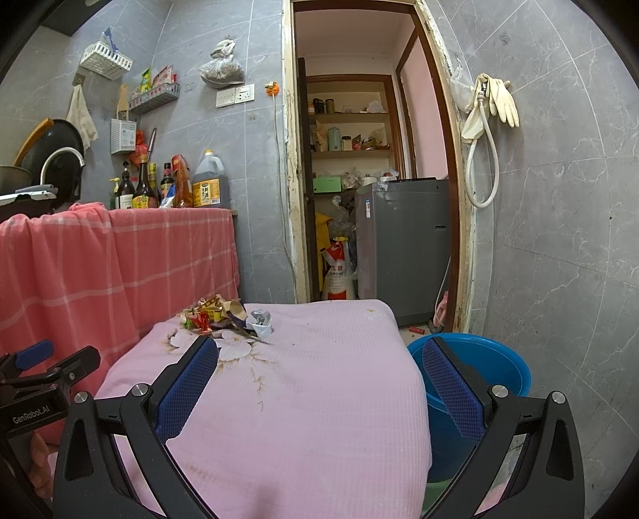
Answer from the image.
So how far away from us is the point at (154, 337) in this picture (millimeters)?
Roughly 357 millimeters.
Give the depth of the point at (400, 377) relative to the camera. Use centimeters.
Roughly 25.3 centimeters.
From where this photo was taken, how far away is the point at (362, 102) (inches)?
Roughly 78.2 inches.
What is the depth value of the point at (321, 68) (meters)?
Roughly 1.797 meters.
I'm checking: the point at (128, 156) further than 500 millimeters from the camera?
Yes.
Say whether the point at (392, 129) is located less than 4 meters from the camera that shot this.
Yes.
